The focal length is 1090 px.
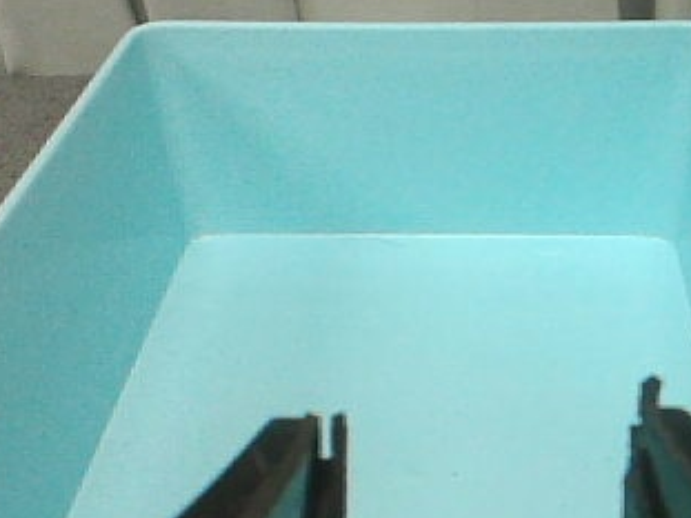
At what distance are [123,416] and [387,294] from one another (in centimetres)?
11.5

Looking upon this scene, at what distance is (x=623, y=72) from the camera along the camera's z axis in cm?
42.9

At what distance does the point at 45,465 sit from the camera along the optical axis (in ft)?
1.168

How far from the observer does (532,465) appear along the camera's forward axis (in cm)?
36.8

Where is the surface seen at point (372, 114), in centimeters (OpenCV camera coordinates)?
(1.1, -6.0, 45.6)

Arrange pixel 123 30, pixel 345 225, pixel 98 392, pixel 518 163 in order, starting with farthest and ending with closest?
pixel 123 30, pixel 345 225, pixel 518 163, pixel 98 392

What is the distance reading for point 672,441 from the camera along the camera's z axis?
0.101m

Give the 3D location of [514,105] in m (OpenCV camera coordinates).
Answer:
(0.070, -0.063, 0.444)

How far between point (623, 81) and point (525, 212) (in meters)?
0.074

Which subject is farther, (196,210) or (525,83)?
(196,210)

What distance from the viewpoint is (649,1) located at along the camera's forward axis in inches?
24.69

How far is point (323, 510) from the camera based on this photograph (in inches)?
4.29

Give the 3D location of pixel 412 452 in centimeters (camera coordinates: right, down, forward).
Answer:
(2.3, 6.7, 37.8)

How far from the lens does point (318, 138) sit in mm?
466

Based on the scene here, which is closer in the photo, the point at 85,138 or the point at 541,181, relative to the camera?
the point at 85,138

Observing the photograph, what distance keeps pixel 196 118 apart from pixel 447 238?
0.392 feet

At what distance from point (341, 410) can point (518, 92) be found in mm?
149

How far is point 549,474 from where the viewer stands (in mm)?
364

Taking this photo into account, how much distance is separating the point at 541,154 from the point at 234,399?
0.532 ft

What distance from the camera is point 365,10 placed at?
2.078ft

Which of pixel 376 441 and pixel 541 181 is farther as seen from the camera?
pixel 541 181

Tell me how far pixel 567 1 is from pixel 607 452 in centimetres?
32.8

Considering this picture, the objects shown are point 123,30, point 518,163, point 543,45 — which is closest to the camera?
point 543,45
